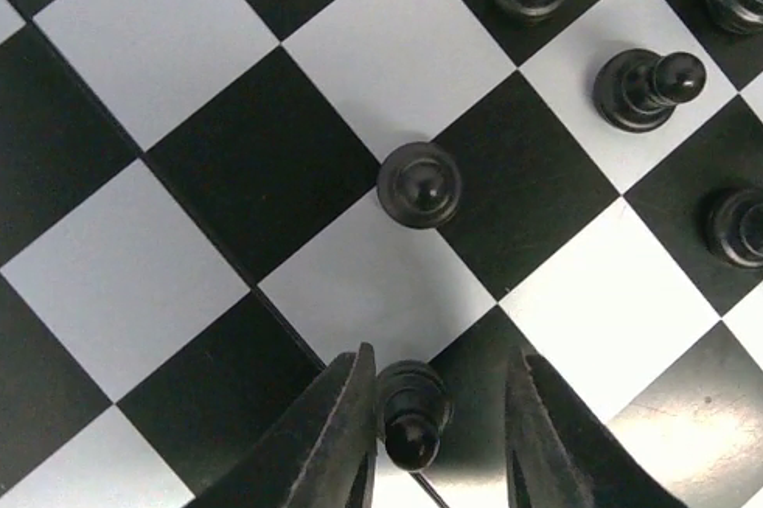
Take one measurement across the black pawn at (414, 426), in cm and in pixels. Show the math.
Physical size ≈ 1.8 cm
Endpoints: (414, 361), (414, 469)
Size in pixels = 469 − 361 = 108 px
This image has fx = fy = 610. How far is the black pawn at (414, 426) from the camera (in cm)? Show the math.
Distance from the camera = focal length × physical size ÷ size in pixels = 610 × 1.8 ÷ 108 = 10.2 cm
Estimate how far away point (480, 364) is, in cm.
11.4
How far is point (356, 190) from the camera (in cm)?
11.3
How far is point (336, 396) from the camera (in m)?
0.075
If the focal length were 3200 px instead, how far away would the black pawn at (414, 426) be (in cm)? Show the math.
Distance from the camera = focal length × physical size ÷ size in pixels = 3200 × 1.8 ÷ 108 = 53.3 cm
